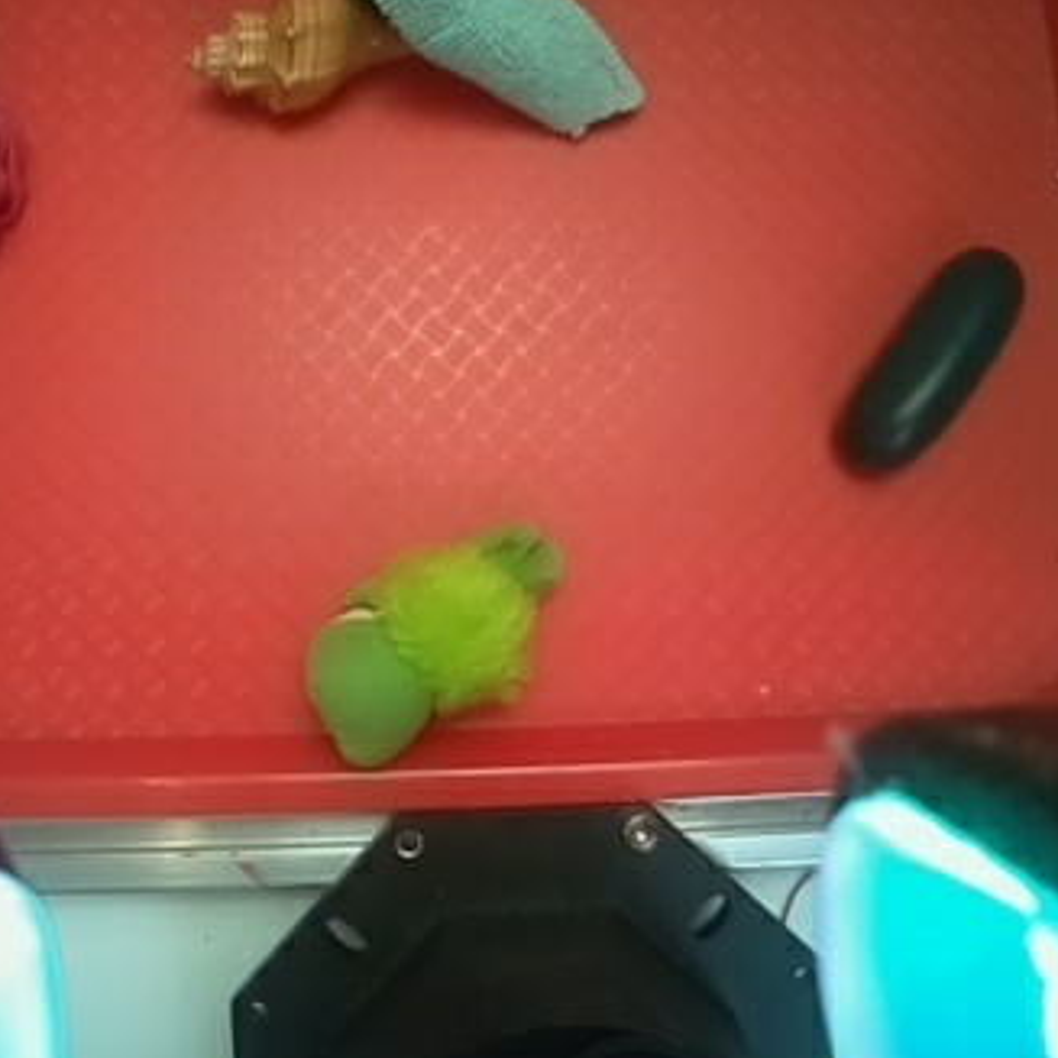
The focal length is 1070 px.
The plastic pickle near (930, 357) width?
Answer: roughly 2.6 centimeters
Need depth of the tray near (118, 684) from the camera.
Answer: Approximately 28.2 centimeters.
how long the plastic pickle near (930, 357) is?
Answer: Approximately 7.0 centimeters.
